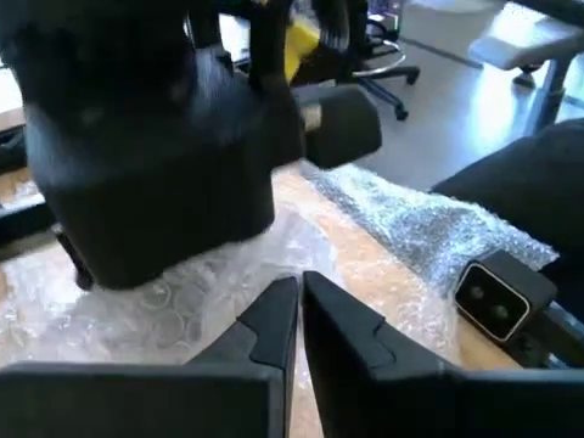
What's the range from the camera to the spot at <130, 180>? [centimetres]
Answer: 7.5 centimetres
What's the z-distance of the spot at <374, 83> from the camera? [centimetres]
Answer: 179.1 centimetres
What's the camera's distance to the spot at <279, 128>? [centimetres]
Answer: 9.0 centimetres
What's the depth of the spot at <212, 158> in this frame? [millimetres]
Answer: 81 millimetres
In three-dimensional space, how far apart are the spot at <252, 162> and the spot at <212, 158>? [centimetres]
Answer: 1.0 centimetres
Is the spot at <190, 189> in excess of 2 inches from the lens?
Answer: yes
